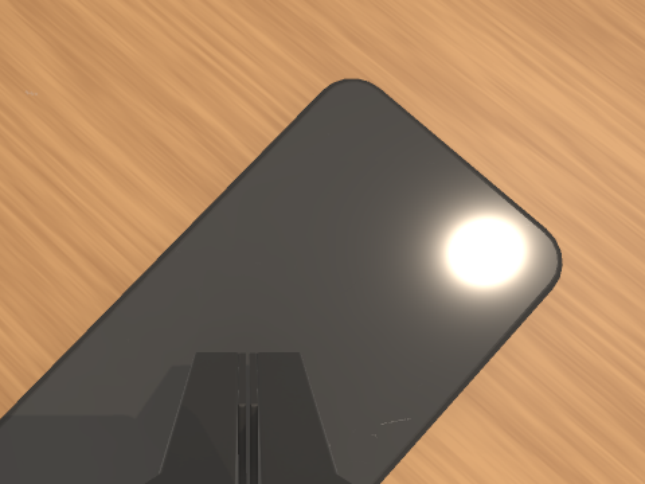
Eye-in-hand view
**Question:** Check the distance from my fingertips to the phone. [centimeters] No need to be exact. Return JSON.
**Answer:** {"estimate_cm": 3}

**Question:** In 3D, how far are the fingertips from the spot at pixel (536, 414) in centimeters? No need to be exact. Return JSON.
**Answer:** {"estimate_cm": 7}

